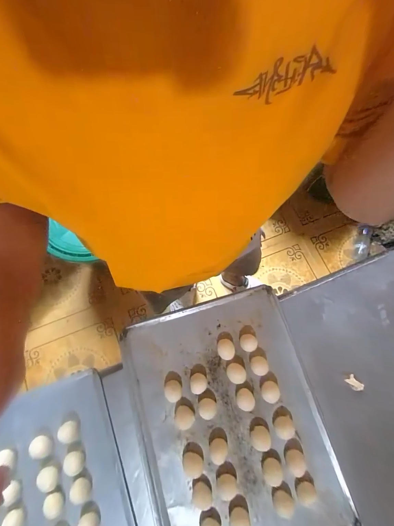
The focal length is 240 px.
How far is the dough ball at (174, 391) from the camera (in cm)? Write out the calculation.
Edge pixels: (172, 379), (172, 403)
True size ≈ 4.6 cm
Apparent size = 403 - 379 = 24 px
Distance from the camera = focal length × true size / apparent size = 240 × 4.6 / 24 = 46.0 cm
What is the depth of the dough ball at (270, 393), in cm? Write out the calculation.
Edge pixels: (270, 380), (270, 403)
True size ≈ 4.6 cm
Apparent size = 403 - 380 = 23 px
Distance from the camera = focal length × true size / apparent size = 240 × 4.6 / 23 = 48.0 cm
